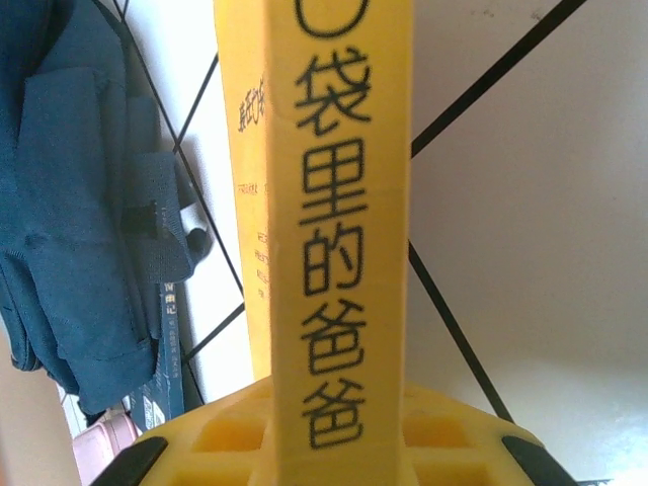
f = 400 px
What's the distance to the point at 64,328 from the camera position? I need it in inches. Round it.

9 inches

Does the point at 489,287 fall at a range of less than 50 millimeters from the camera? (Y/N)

N

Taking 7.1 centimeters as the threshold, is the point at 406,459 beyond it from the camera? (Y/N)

N

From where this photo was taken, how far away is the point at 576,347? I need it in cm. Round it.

10 centimeters

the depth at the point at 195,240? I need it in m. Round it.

0.22 meters

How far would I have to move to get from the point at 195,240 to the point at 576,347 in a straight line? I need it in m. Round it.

0.18 meters

